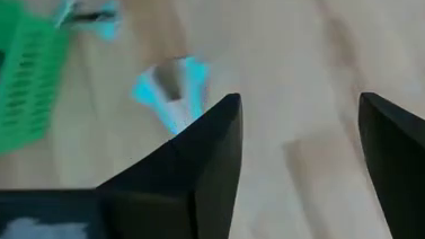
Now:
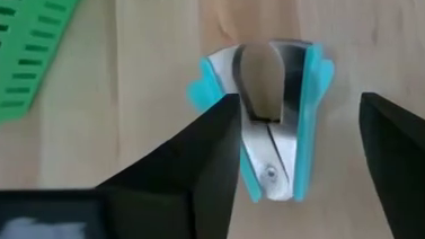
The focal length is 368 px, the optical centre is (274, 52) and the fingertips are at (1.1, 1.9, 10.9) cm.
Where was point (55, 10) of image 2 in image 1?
[54, 68]
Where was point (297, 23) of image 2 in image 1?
[185, 47]
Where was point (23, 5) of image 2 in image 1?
[36, 68]
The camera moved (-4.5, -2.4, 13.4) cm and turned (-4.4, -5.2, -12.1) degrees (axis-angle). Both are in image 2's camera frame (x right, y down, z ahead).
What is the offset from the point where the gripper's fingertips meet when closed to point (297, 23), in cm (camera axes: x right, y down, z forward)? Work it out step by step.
In image 1: (185, 47)
Lens distortion: small
Corrected for the turn = (185, 47) rotated by (4.4, 5.2, 12.1) degrees = (225, 4)
Disparity in x = 225 − 297 = -72 px
Pixels from centre = 225 − 274 = -49 px
Depth = (focal length × move right − pixels from centre × move ahead) / disparity = (368 × (-4.5) − (-49) × 13.4) / (-72) = (-1656 − (-656.6)) / (-72) = -999.4 / (-72) = 13.9 cm
Right of the camera = (x − centre x) × depth / focal length = (297 − 274) × 13.9 / 368 = 0.9 cm
Down from the camera = (y − centre y) × depth / focal length = (23 − 52) × 13.9 / 368 = -1.1 cm
Offset = (right, down, depth) − fingertips = (0.9, -1.1, 13.9) − (1.1, 1.9, 10.9) = (-0.2, -3.0, 3.0) cm
Between the fingers? no
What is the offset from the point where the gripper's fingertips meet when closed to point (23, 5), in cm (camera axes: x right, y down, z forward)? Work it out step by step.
In image 1: (36, 68)
Lens distortion: small
Corrected for the turn = (36, 68) rotated by (4.4, 5.2, 12.1) degrees = (84, -5)
Disparity in x = 84 − 23 = 61 px
Pixels from centre = 84 − 274 = -190 px
Depth = (focal length × move right − pixels from centre × move ahead) / disparity = (368 × (-4.5) − (-190) × 13.4) / 61 = (-1656 − (-2546)) / 61 = 890 / 61 = 14.6 cm
Right of the camera = (x − centre x) × depth / focal length = (23 − 274) × 14.6 / 368 = -10.0 cm
Down from the camera = (y − centre y) × depth / focal length = (5 − 52) × 14.6 / 368 = -1.9 cm
Offset = (right, down, depth) − fingertips = (-10.0, -1.9, 14.6) − (1.1, 1.9, 10.9) = (-11.1, -3.8, 3.7) cm
Between the fingers? no
